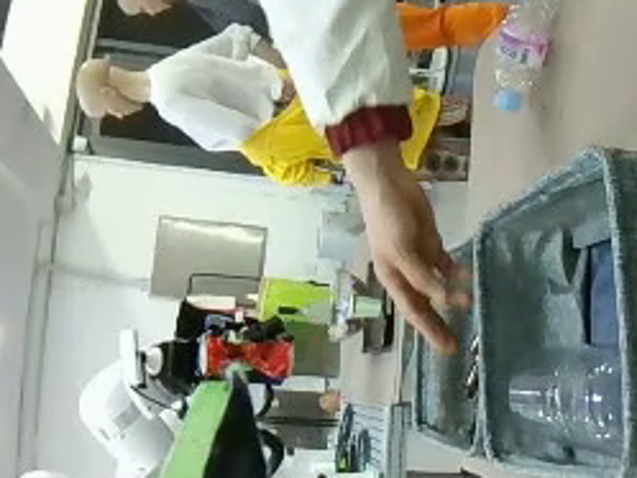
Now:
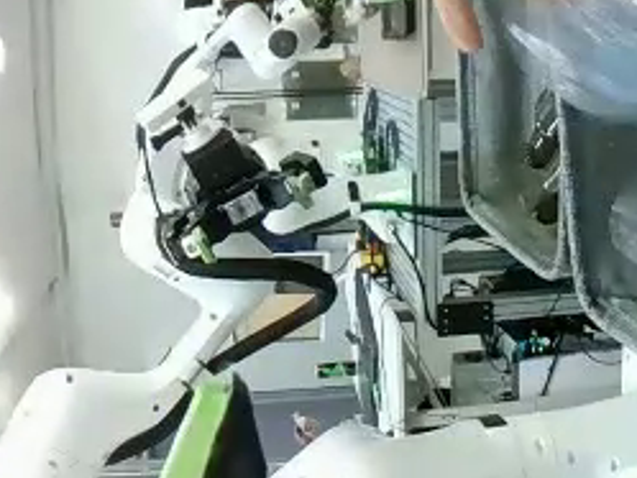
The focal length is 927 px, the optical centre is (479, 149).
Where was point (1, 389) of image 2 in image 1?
out of view
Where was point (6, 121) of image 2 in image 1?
out of view
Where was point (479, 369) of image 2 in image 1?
out of view
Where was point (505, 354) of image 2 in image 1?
out of view
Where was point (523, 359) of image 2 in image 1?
out of view
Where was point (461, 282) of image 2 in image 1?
out of view
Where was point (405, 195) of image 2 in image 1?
out of view
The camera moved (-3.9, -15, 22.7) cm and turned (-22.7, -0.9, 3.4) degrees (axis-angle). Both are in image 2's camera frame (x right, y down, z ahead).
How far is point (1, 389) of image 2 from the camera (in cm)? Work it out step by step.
In image 1: out of view, so can't triangulate
Estimated depth ~ 378.0 cm
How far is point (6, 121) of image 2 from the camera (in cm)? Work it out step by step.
In image 1: out of view, so can't triangulate
Estimated depth ~ 428.3 cm
